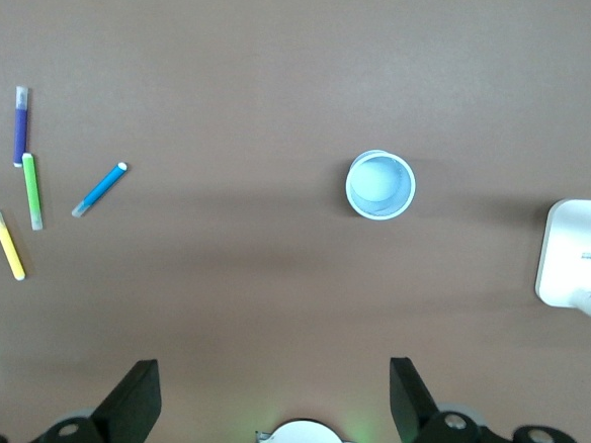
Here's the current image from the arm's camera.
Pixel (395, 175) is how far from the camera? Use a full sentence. The camera is separated from pixel (395, 175) by 593mm.
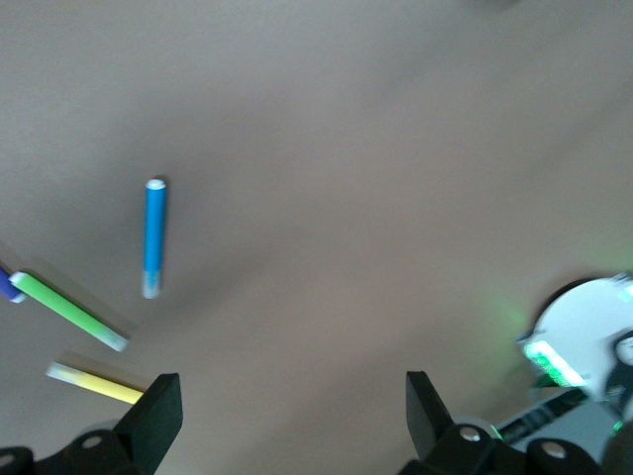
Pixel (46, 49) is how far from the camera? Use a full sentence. The camera is separated from pixel (46, 49) by 300mm.
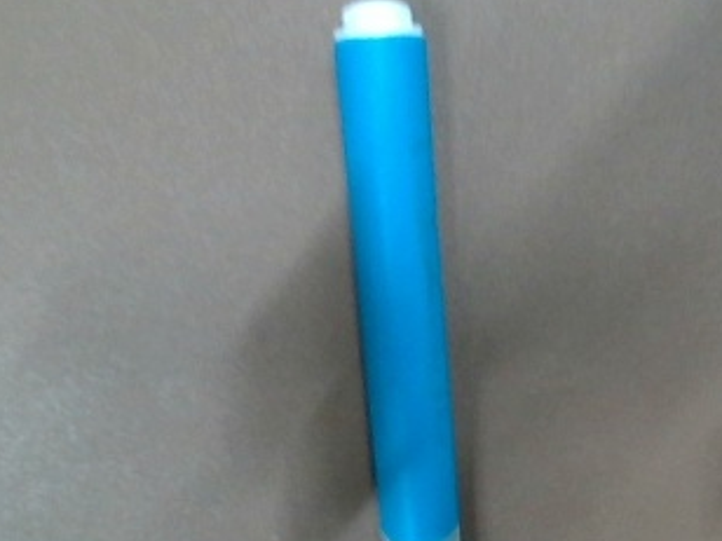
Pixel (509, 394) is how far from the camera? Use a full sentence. The camera is separated from pixel (509, 394) by 175mm.
